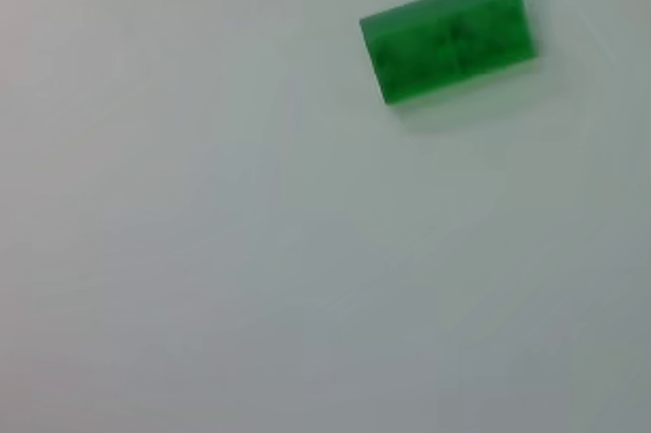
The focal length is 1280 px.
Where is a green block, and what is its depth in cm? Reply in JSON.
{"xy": [453, 36], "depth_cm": 24.6}
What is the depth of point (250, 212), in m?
0.246
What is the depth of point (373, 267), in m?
0.240
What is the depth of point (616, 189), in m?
0.241
